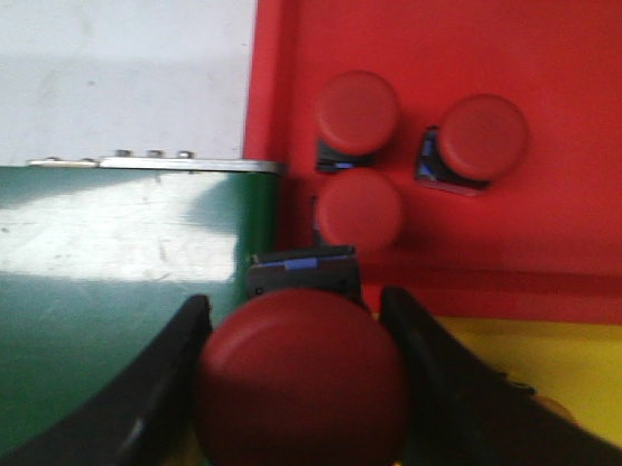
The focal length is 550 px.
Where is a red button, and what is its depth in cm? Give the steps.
Pixel: (355, 106)
Edges: (352, 72), (362, 153)
Apparent size = sqrt((362 - 352)**2 + (153 - 72)**2) = 82 px
Actual size ~ 3.6 cm
Depth = focal length * actual size / apparent size = 550 * 3.6 / 82 = 24.1 cm
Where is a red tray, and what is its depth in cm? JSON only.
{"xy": [535, 18], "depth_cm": 32.1}
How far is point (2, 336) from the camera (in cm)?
23.2
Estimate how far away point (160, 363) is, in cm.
8.5
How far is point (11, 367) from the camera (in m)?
0.230
